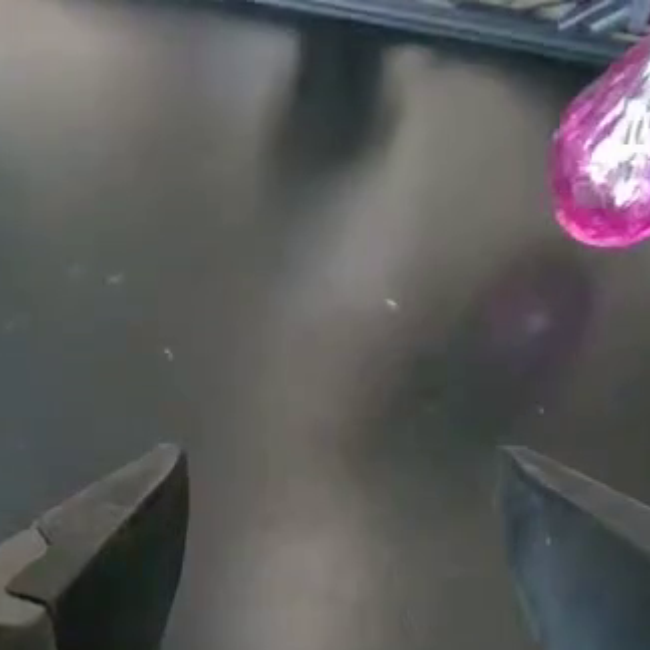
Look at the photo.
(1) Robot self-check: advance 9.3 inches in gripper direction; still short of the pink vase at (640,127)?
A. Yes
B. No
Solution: B.
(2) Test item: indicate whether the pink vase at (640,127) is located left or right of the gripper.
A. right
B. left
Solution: A.
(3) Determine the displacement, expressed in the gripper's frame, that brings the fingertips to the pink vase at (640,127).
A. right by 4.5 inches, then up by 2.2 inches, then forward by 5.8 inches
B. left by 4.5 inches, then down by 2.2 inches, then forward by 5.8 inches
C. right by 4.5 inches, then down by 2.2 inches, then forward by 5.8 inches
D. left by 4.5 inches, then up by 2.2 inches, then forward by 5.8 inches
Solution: A.
